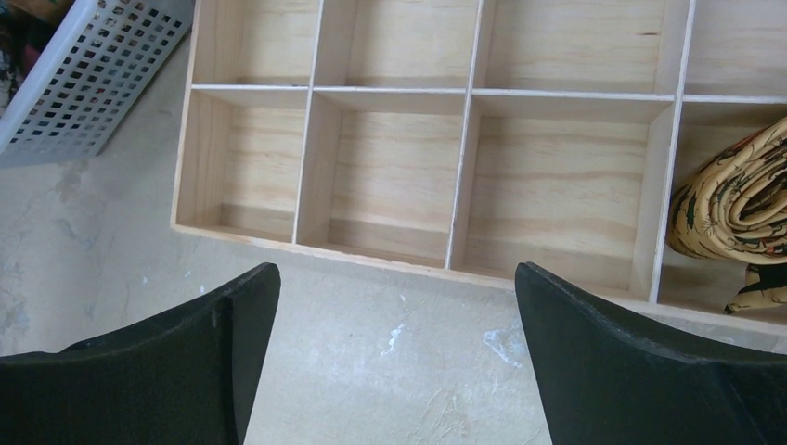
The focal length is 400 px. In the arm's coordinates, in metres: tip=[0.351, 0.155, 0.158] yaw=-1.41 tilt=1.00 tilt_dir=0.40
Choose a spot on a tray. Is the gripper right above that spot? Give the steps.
Tray: at (390, 177)
Going straight down, the gripper lands at: (456, 263)
Error right in the picture ≈ -0.058 m
Error up in the picture ≈ 0.063 m
Picture right, in the arm's axes = (cos(yaw), sin(yaw)) = (cos(-1.41), sin(-1.41)) = (0.160, -0.987)
Picture up, in the arm's axes = (-sin(yaw), cos(yaw)) = (0.987, 0.160)
Move = error right * picture right + error up * picture up = -0.058 * (0.160, -0.987) + 0.063 * (0.987, 0.160) = (0.053, 0.067) m
Target = tip + move = (0.351, 0.155) + (0.053, 0.067) = (0.404, 0.222) m
Distance to move = sqrt(0.053^2 + 0.067^2) = 0.085 m
Lined up (within 0.02 m)? 0.085 >= 0.02, so no
